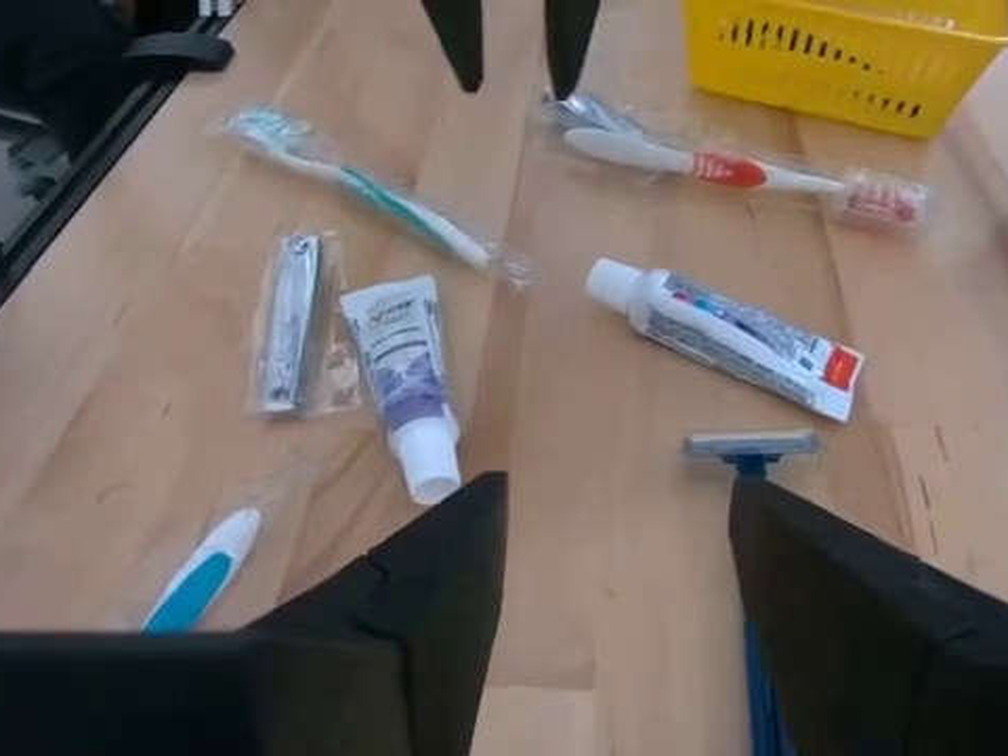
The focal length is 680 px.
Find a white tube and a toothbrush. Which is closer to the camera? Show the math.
White tube: at (712, 328), depth ≈ 23.7 cm
Toothbrush: at (876, 198), depth ≈ 28.8 cm
Compare the depths: 23.7 < 28.8
Closer: white tube
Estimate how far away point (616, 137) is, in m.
0.309
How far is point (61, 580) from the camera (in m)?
0.198
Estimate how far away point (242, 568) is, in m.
0.201
